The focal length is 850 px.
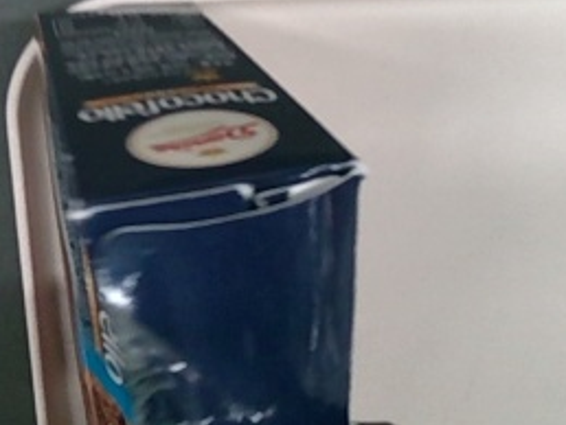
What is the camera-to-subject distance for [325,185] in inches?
4.30

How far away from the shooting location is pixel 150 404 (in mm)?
111

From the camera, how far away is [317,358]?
0.389ft

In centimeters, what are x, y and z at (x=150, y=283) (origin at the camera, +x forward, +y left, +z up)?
(10.5, 1.7, -0.9)

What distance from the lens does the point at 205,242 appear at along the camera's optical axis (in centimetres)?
10.6

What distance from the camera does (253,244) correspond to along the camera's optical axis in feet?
0.354

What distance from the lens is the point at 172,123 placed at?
12.3 cm

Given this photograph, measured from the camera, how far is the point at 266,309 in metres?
0.111

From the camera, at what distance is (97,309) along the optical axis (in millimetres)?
106

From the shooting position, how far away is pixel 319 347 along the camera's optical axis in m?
0.118
